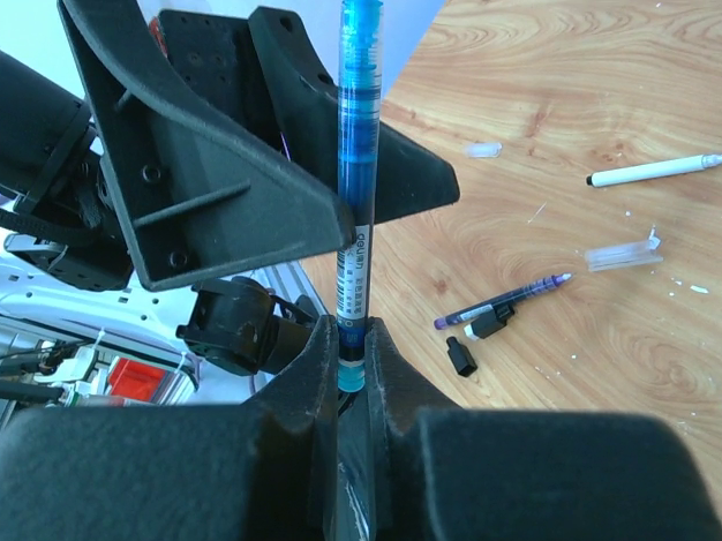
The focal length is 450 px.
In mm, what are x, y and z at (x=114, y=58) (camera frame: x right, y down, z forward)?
(-66, -57, 118)

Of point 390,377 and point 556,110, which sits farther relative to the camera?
point 556,110

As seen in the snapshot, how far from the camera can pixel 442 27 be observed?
615 mm

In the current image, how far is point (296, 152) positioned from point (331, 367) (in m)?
0.113

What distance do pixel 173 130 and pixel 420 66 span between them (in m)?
0.556

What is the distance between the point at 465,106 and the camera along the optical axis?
494 mm

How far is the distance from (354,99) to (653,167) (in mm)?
271

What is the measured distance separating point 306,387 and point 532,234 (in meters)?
0.307

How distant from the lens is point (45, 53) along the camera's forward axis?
54.3 centimetres

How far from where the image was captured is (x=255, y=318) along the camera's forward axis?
43.7 cm

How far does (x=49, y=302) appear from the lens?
0.419 m

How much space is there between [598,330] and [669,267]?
0.055 m

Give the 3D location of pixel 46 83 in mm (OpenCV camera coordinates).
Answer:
(-142, -85, 199)

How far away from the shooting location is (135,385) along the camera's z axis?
0.887 m

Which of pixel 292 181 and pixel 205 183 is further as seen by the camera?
pixel 205 183

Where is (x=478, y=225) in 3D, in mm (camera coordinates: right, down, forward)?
(105, -40, 404)

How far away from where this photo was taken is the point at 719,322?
0.234m

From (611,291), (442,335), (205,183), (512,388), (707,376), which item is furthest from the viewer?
(442,335)

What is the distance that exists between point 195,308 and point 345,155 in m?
0.360

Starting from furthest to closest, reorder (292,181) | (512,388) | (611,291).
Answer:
(512,388) → (611,291) → (292,181)

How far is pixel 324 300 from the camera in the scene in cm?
56.5

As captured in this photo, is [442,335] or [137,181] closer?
[137,181]

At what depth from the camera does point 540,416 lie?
0.111ft
